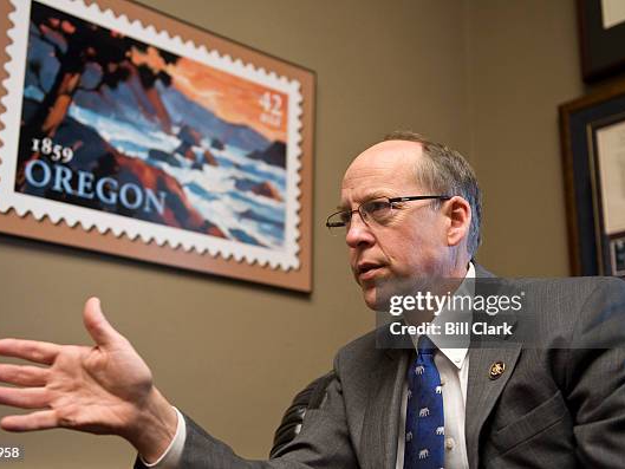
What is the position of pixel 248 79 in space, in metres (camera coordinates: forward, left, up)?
(2.85, 0.21, 0.52)

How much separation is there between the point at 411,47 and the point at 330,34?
0.43m

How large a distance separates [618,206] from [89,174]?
1759 millimetres

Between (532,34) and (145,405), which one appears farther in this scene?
(532,34)

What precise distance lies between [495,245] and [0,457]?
6.60 feet

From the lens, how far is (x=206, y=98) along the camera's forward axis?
273 cm

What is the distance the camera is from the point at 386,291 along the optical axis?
73.4 inches

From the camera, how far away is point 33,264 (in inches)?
90.4

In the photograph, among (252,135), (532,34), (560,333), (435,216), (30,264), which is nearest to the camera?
(560,333)

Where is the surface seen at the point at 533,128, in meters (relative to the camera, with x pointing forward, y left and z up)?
(3.29, -0.86, 0.41)

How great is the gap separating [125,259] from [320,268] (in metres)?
0.74

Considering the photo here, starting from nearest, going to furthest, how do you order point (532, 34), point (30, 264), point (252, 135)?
point (30, 264) → point (252, 135) → point (532, 34)

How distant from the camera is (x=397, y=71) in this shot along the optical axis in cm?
336

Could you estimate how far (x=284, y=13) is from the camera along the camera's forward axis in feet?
9.96

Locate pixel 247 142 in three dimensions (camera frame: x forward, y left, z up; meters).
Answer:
(2.79, 0.21, 0.30)

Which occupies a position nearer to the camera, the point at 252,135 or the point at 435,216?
the point at 435,216

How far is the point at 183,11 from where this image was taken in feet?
9.03

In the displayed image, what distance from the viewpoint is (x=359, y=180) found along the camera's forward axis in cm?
195

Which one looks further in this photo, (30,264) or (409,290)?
(30,264)

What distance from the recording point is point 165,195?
255 centimetres

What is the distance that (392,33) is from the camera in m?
3.38

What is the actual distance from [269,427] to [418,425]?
1063 millimetres

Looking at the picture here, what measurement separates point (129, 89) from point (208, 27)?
409 mm
